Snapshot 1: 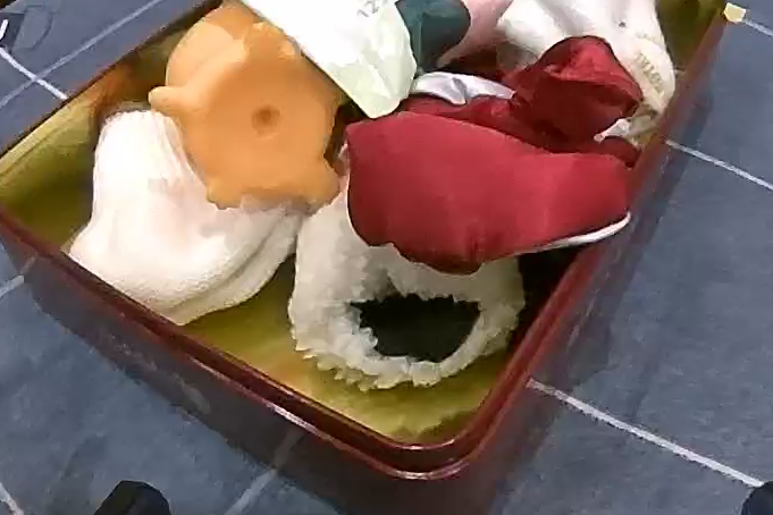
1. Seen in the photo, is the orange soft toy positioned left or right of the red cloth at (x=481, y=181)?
left
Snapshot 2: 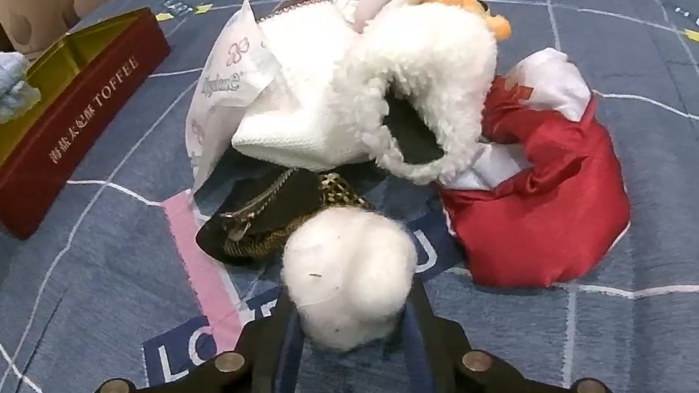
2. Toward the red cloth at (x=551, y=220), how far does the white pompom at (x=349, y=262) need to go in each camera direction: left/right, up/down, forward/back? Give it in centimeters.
6.7 right, then 1.0 up, then 1.1 forward
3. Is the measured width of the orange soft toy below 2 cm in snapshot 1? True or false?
False.
